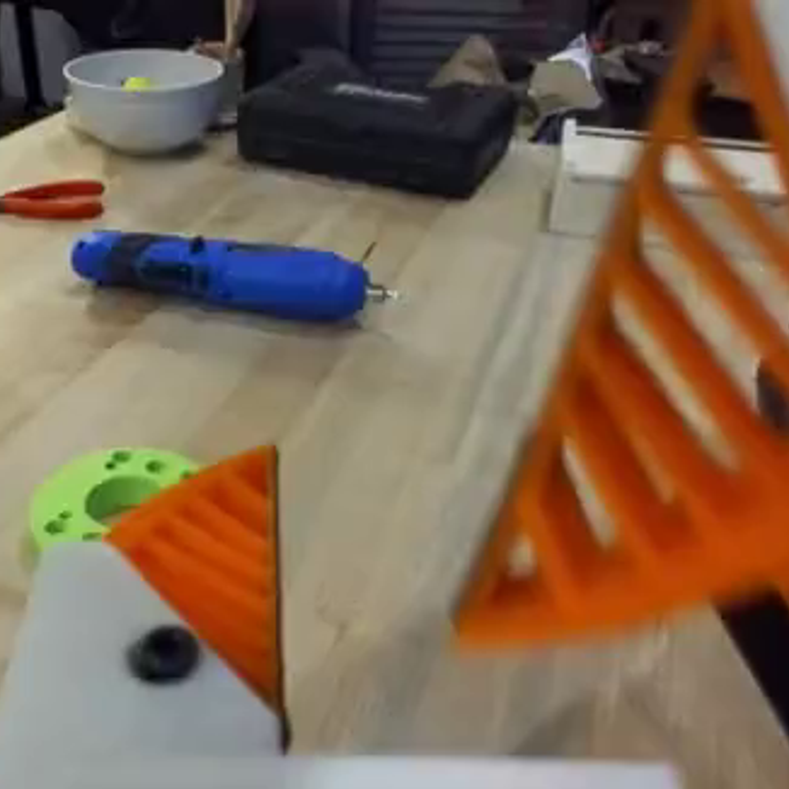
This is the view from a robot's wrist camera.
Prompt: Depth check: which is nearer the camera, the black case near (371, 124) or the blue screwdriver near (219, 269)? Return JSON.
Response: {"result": "blue screwdriver"}

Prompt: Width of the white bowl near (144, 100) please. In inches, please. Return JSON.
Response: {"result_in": 5.7}

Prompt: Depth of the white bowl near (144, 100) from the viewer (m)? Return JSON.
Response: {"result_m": 0.785}

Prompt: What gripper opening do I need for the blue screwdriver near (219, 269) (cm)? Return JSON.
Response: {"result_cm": 4.6}

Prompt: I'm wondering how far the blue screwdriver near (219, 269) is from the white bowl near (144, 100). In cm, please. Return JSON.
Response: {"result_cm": 29.2}

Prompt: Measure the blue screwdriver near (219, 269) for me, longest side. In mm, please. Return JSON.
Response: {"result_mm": 209}

